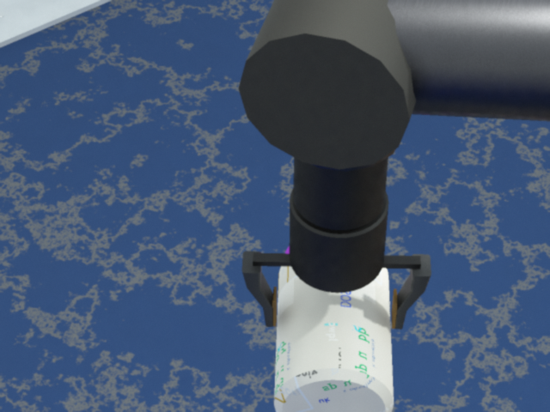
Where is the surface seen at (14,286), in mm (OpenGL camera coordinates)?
(-443, -136, -2247)

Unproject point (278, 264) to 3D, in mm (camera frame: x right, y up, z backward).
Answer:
(2, -43, -966)

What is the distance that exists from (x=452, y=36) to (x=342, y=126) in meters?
0.085

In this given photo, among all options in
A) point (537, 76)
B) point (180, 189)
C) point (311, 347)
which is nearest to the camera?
point (537, 76)

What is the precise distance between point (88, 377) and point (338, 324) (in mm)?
1202

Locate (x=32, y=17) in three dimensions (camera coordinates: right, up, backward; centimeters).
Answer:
(-50.3, 39.0, -273.9)

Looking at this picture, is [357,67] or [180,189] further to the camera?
[180,189]

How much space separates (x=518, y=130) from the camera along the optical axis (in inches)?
98.44

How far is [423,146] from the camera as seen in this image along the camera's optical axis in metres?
2.473

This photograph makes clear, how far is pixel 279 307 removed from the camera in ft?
3.369

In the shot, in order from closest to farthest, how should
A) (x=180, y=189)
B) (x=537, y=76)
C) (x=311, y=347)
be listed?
(x=537, y=76) < (x=311, y=347) < (x=180, y=189)

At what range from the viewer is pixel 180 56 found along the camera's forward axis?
2665mm

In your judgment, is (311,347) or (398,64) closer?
(398,64)

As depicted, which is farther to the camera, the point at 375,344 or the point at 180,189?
the point at 180,189

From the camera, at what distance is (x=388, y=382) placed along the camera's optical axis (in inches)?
38.15

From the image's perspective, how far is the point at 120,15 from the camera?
2760 millimetres

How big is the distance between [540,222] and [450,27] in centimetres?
162.0

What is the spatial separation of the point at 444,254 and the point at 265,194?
34.4 centimetres

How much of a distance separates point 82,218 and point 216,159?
276mm

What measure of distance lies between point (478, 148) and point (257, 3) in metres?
0.613

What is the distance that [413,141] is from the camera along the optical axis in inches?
97.75

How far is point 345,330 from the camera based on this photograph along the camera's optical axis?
0.973 metres

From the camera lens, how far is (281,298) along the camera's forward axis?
3.378 ft
